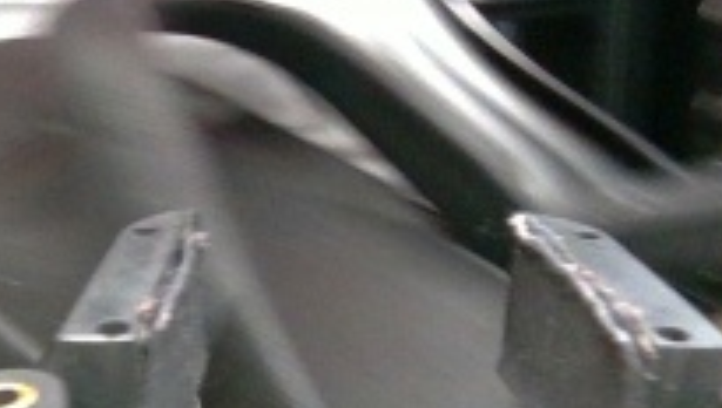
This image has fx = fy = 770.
closer to camera: pixel (508, 131) or pixel (26, 181)?
Pixel (26, 181)

Is pixel (487, 58) more remote from the camera than pixel (26, 131)? Answer yes or no.
Yes

Which lies at a shorter distance from the camera: pixel (649, 251) or pixel (706, 103)?
Pixel (649, 251)

Estimate depth: pixel (505, 8).
About 52.8 in

Based on this photo, what's the distance between pixel (706, 103) and pixel (508, 131)?
About 51.4 in

